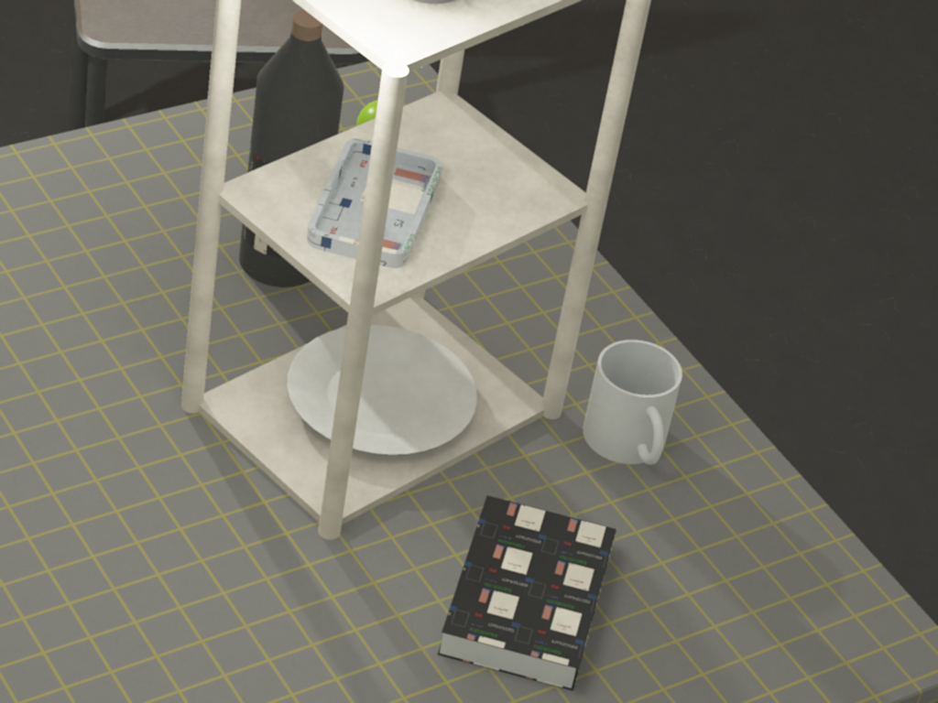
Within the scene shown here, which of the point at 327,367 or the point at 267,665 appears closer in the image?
the point at 267,665

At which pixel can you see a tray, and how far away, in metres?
(348, 199), 2.447 metres

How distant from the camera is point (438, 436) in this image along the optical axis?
2599 millimetres

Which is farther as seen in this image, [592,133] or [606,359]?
[592,133]

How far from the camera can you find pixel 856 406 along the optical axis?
4.194m

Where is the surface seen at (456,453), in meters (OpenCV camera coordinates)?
(-0.012, 0.101, 2.604)

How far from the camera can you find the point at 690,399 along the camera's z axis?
8.943ft

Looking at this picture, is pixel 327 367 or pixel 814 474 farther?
pixel 814 474

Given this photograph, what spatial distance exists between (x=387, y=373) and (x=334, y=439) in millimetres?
260

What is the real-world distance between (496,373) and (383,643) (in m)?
0.393

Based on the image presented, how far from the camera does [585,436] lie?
265.6 cm

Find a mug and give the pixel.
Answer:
(632, 402)

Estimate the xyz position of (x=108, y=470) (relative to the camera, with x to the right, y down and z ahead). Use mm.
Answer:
(-346, 115, 2534)

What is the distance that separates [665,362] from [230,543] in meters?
0.481

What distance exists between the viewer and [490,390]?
8.794 ft

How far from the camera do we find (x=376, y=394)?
8.685 ft

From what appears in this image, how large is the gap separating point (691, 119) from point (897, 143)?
37.7 centimetres

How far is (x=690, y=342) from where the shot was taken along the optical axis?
13.965 feet

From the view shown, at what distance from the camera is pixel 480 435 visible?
2628mm
